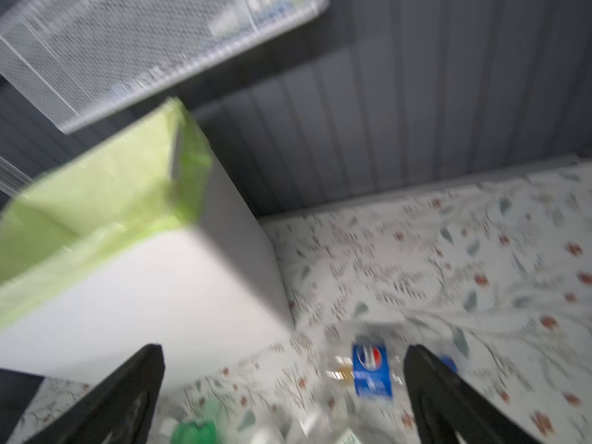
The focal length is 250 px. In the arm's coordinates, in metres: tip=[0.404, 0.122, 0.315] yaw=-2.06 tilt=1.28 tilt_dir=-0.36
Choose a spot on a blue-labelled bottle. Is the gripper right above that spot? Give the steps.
Blue-labelled bottle: at (370, 369)
Where the gripper would land: (378, 443)
Offset right in the image ≈ 0.014 m (measured parallel to the ground, though from here the point appears left of the landing spot)
Offset up in the image ≈ 0.057 m
Image right, in the arm's axes = (cos(yaw), sin(yaw)) = (cos(-2.06), sin(-2.06)) = (-0.470, -0.883)
Image up, in the arm's axes = (-sin(yaw), cos(yaw)) = (0.883, -0.470)
Move = offset right * image right + offset up * image up = 0.014 * (-0.470, -0.883) + 0.057 * (0.883, -0.470) = (0.044, -0.039) m
New position = tip + move = (0.404, 0.122) + (0.044, -0.039) = (0.448, 0.083) m
Length of the move = sqrt(0.044^2 + (-0.039)^2) = 0.059 m
Lined up (within 0.02 m)? 0.059 >= 0.02, so no
